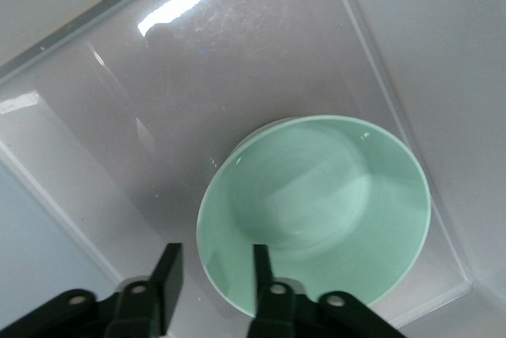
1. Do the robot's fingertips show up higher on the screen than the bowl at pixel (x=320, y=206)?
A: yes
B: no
B: no
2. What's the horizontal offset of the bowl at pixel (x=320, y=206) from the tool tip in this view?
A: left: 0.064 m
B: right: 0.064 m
B: right: 0.064 m
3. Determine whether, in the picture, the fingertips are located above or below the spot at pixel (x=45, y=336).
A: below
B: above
B: above
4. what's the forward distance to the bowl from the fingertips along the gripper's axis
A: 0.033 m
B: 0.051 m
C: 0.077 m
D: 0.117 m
B: 0.051 m
